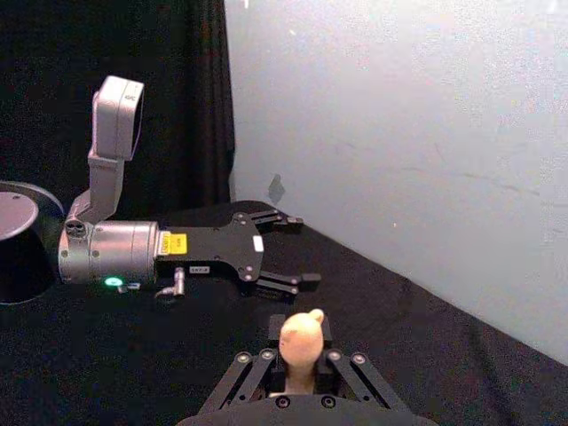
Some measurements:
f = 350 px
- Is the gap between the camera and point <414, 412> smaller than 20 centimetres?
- No.
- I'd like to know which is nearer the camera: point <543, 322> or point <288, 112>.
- Point <543, 322>.
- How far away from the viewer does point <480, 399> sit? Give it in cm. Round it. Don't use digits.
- Thirty-three centimetres.
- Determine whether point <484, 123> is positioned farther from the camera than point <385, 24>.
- No.
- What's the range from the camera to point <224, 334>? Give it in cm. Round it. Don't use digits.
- Forty-two centimetres.
